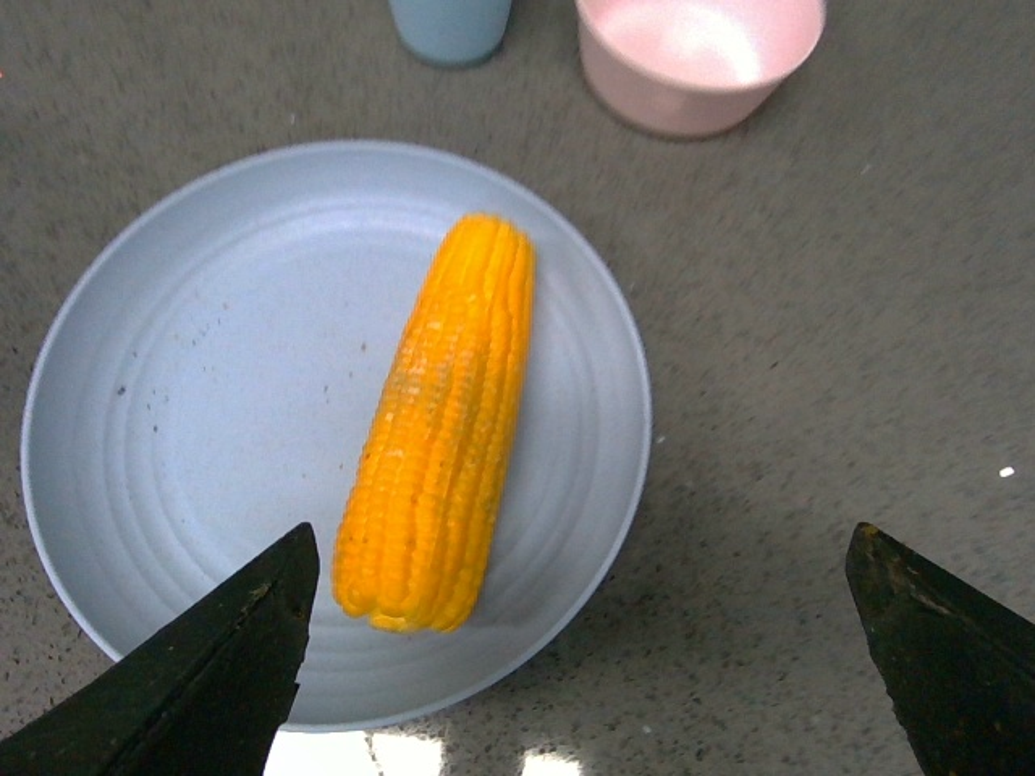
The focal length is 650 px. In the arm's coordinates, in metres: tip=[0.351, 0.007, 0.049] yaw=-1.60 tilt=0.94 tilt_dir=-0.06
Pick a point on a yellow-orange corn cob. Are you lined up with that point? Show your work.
Yellow-orange corn cob: at (414, 534)
Spot straight below the gripper: (520, 616)
Gap right in the image: about -0.034 m
Gap up in the image: about 0.020 m
Image right, in the arm's axes = (cos(yaw), sin(yaw)) = (cos(-1.60), sin(-1.60)) = (-0.029, -1.000)
Image up, in the arm's axes = (-sin(yaw), cos(yaw)) = (1.000, -0.029)
Move = gap right * image right + gap up * image up = -0.034 * (-0.029, -1.000) + 0.020 * (1.000, -0.029) = (0.021, 0.033) m
New position = tip + move = (0.351, 0.007) + (0.021, 0.033) = (0.372, 0.040) m
Length of the move = sqrt(0.021^2 + 0.033^2) = 0.039 m
Lined up (within 0.02 m)? 0.039 >= 0.02, so no
